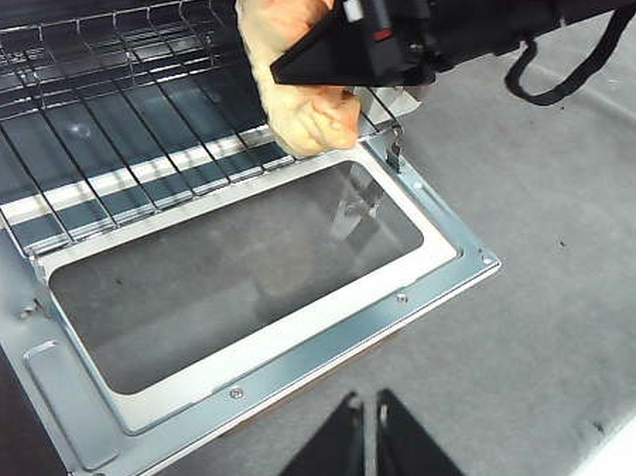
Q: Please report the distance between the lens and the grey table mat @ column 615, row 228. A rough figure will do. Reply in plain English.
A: Seen from the camera, the grey table mat @ column 615, row 228 lies at a depth of 22 in.
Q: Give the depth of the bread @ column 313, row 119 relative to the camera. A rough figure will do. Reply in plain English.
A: The depth of the bread @ column 313, row 119 is 15 in.
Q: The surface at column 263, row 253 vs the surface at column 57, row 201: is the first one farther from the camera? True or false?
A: true
